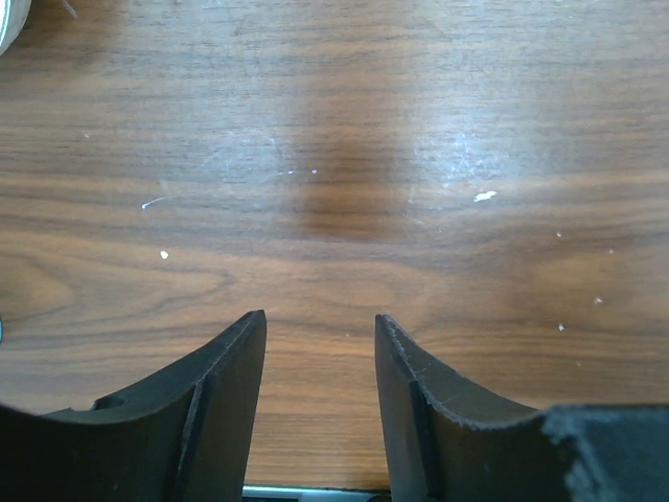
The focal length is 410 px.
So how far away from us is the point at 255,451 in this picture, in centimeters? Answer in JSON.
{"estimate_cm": 27.5}
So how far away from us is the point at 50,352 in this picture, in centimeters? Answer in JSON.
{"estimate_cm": 23.6}
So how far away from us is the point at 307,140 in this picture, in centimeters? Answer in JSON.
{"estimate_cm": 16.6}
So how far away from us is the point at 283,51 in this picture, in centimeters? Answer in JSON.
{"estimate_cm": 14.9}
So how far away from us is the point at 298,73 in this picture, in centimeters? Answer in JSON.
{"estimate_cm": 15.3}
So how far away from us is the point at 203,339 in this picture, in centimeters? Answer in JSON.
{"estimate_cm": 22.5}
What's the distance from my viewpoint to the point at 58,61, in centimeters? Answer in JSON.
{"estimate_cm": 15.5}
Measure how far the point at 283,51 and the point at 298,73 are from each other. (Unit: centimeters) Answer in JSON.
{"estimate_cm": 0.9}
